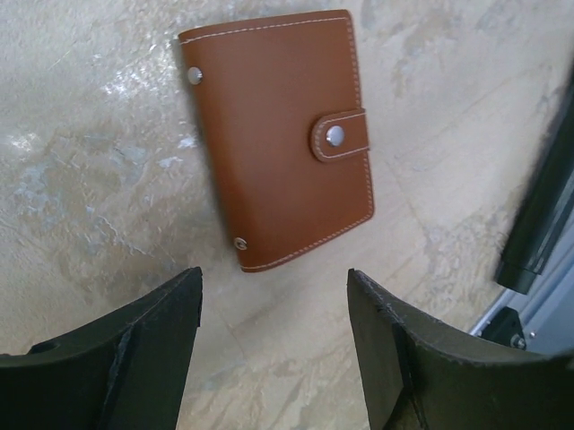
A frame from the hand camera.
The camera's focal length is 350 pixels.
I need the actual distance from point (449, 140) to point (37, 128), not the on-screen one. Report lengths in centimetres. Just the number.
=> 22.8
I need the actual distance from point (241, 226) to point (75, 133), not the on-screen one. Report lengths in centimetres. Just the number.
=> 7.3
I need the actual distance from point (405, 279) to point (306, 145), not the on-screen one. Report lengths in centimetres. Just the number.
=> 13.8
